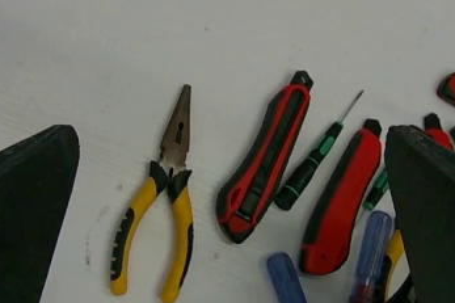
Calling sorted(objects, key=lambda o: o.y) on pixel coordinates with y pointing down, which is last, the black-green screwdriver seen at [300, 177] or the blue screwdriver seen at [279, 265]?
Answer:
the blue screwdriver
Within the frame, could more equal-width items be lined up side by side to the left of the black-green screwdriver seen at [300, 177] than to its right?
Answer:
yes
